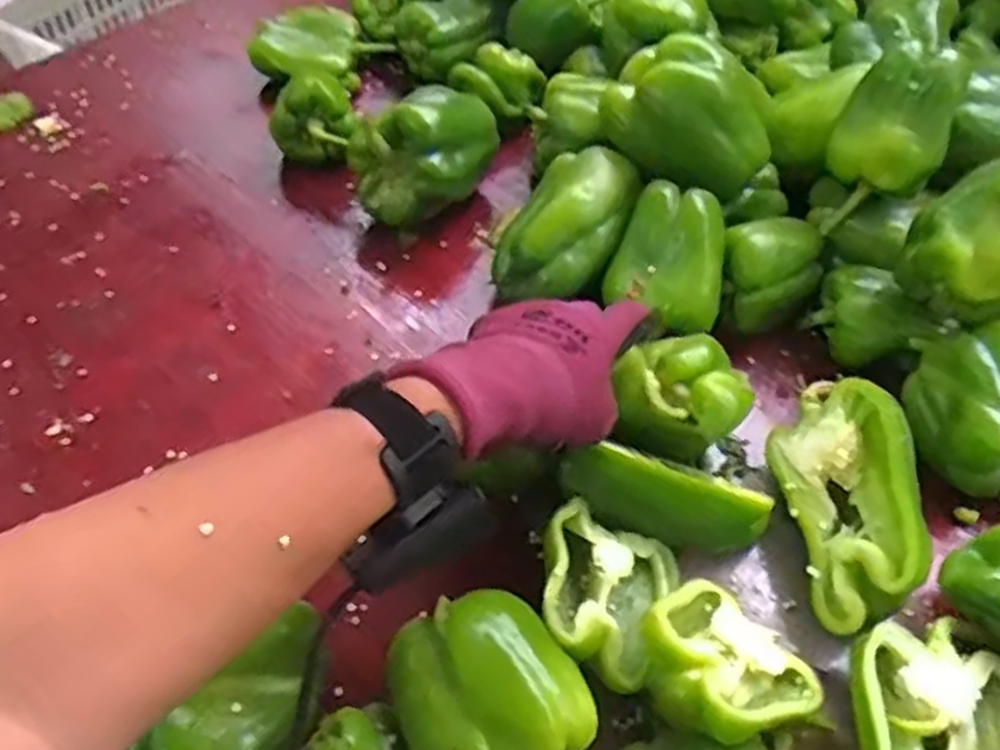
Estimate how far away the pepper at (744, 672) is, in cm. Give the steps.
Edges: (655, 603), (779, 727)
Actual size ≈ 9.0 cm
Size in pixels = √((779 − 655)² + (727 − 603)²) = 175 px
Focal length ≈ 840 px
Depth = focal length × actual size ÷ size in pixels = 840 × 9.0 ÷ 175 = 43.2 cm
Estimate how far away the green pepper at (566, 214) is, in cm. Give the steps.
Edges: (614, 150), (508, 301)
Actual size ≈ 13.8 cm
Size in pixels = √((614 − 508)² + (301 − 150)²) = 184 px
Depth = focal length × actual size ÷ size in pixels = 840 × 13.8 ÷ 184 = 63.0 cm
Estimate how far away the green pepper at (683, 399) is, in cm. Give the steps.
Edges: (615, 396), (754, 396)
Actual size ≈ 8.5 cm
Size in pixels = 754 − 615 = 139 px
Depth = focal length × actual size ÷ size in pixels = 840 × 8.5 ÷ 139 = 51.4 cm
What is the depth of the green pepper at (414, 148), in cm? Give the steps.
Edges: (357, 198), (492, 112)
Actual size ≈ 12.7 cm
Size in pixels = √((492 − 357)² + (198 − 112)²) = 160 px
Depth = focal length × actual size ÷ size in pixels = 840 × 12.7 ÷ 160 = 66.7 cm
